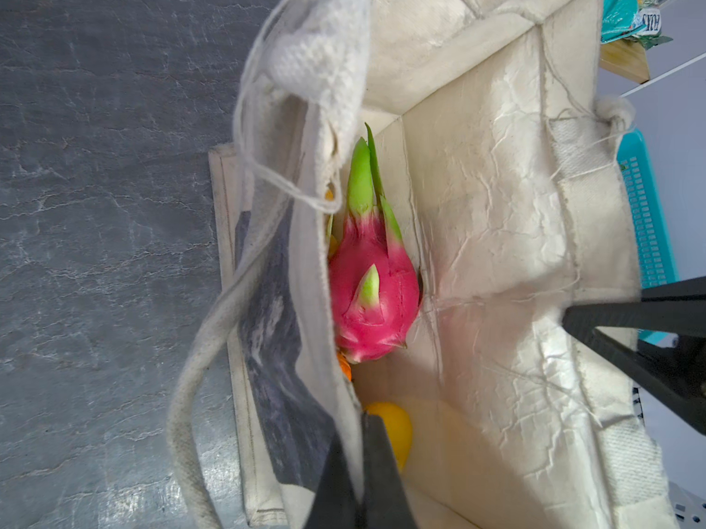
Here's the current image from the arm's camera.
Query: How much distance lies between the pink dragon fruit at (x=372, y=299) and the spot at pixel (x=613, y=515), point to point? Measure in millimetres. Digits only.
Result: 188
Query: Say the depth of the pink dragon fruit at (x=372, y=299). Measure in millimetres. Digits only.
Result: 247
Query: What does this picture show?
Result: A view from a gripper looking down into an open cream-coloured bag with a pink dragon fruit and some yellow and orange items inside, on a dark grey surface.
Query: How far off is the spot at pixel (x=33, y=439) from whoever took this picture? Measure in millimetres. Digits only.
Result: 257
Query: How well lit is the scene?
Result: It is bright enough to see things clearly.
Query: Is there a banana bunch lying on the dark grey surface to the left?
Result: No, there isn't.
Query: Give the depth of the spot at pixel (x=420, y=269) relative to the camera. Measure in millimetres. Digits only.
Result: 291
